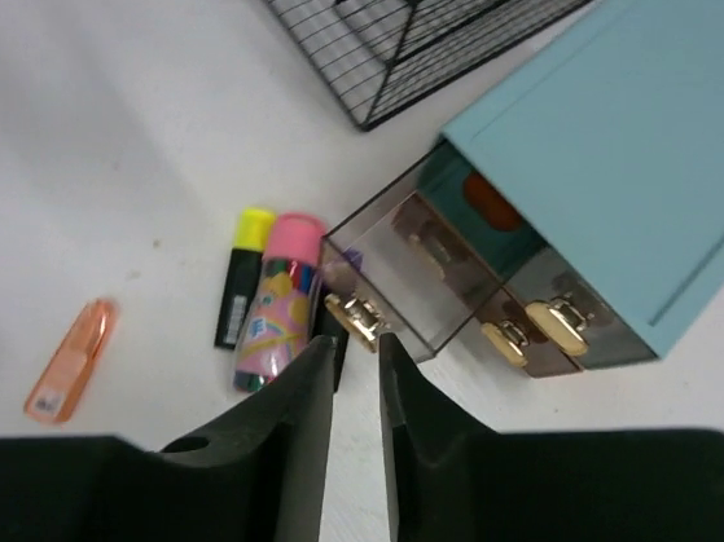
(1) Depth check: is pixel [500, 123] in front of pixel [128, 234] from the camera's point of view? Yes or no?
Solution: yes
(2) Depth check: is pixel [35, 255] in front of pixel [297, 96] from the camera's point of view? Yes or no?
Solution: yes
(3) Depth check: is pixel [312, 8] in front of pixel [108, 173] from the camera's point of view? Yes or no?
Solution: no
